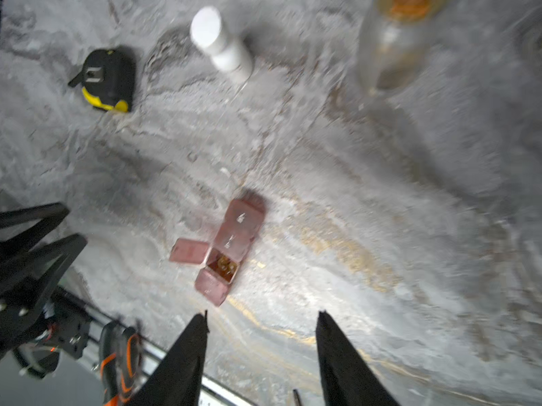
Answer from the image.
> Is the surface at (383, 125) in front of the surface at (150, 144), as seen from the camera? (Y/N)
Y
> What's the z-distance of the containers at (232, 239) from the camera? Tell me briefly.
Roughly 0.248 meters.
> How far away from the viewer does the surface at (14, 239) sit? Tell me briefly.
It's about 0.201 meters away.
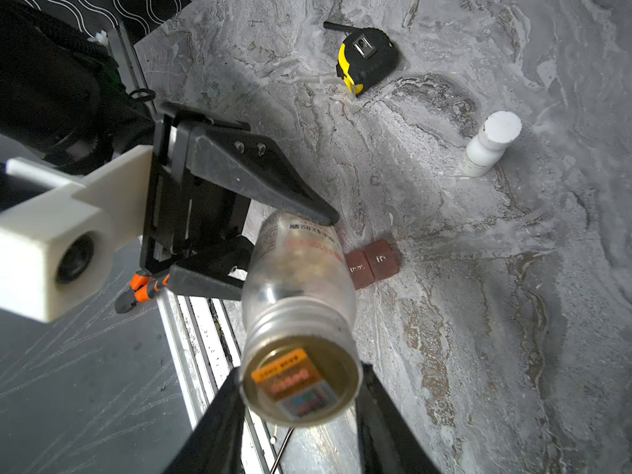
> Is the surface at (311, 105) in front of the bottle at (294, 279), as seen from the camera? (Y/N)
N
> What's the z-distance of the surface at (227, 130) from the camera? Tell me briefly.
Roughly 0.141 meters.
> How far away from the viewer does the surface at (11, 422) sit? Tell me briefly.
It's about 0.363 meters away.
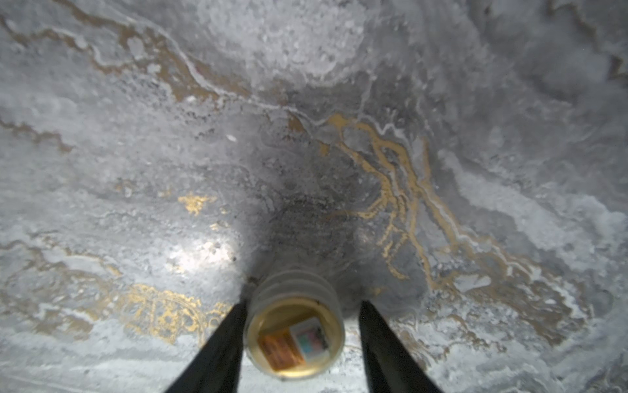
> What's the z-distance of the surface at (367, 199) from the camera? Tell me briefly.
Roughly 0.086 meters.
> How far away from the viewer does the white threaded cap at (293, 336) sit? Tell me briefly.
It's about 0.084 meters away.
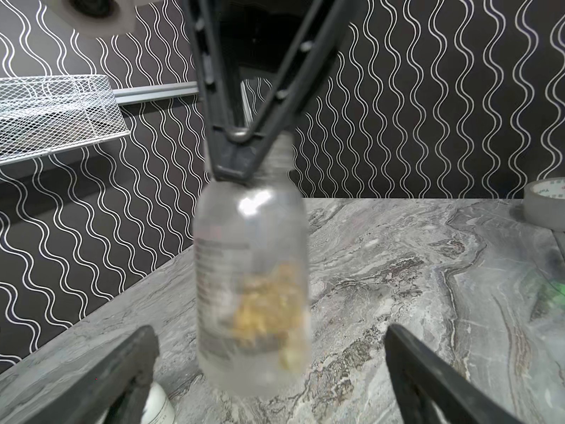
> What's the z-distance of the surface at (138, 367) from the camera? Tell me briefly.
Roughly 0.082 meters.
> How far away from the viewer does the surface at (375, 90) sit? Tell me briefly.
It's about 0.571 meters away.
